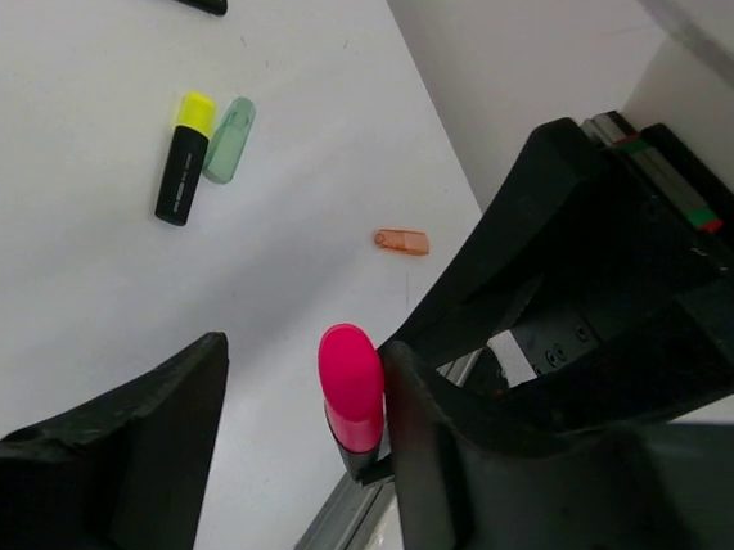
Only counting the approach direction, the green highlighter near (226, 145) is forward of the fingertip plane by two hundred sixty-five millimetres.
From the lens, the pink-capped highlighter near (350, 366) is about one hundred twenty-four millimetres away.
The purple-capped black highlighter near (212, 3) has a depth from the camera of four hundred nineteen millimetres.
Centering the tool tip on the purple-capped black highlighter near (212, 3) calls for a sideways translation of eighty-nine millimetres to the left.
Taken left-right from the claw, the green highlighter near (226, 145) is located seventy-three millimetres to the left.
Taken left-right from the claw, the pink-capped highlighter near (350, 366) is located thirteen millimetres to the right.
